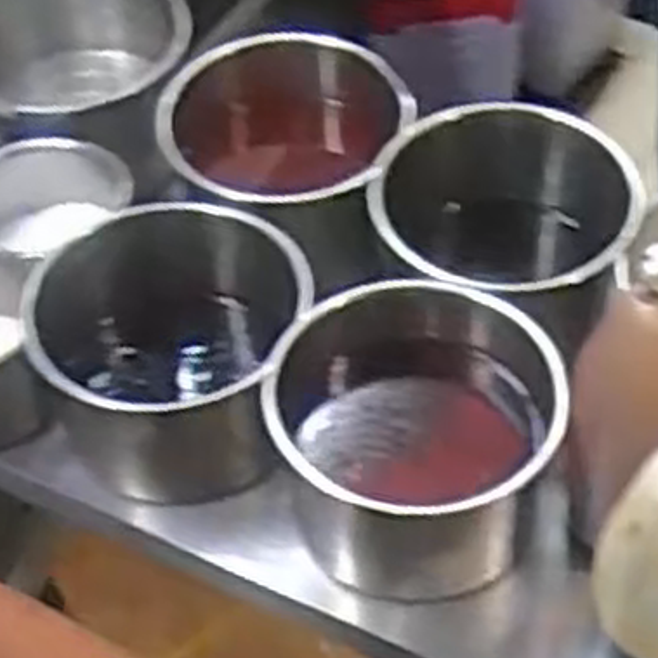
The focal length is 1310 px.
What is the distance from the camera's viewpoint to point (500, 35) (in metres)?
1.995

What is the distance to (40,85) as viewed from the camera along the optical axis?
110.2 centimetres

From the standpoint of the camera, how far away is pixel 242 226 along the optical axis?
0.894m

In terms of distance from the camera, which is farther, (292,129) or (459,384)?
(292,129)

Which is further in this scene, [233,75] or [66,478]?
[233,75]

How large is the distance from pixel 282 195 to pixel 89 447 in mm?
210

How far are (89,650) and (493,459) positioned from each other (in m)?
0.406

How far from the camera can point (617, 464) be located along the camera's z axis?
2.429 ft

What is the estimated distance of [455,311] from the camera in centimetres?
82.7

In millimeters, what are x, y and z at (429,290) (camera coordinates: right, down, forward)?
(64, -24, 832)

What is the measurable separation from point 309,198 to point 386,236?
61 mm

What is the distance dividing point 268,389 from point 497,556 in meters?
0.176

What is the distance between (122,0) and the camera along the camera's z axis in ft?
3.515

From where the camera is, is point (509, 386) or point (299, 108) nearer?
point (509, 386)

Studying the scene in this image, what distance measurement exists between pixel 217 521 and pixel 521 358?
221mm

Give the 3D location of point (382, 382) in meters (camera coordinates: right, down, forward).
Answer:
(0.035, 0.035, 0.853)

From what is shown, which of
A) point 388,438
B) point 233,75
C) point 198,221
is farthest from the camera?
point 233,75

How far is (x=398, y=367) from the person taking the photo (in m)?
0.859

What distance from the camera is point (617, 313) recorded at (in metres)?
0.695

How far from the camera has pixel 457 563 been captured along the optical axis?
2.635 feet

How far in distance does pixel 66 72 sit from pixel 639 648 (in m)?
0.688

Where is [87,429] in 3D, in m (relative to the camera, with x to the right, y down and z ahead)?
(-0.157, 0.066, 0.864)

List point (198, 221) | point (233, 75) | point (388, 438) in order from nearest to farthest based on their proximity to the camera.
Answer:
point (388, 438), point (198, 221), point (233, 75)
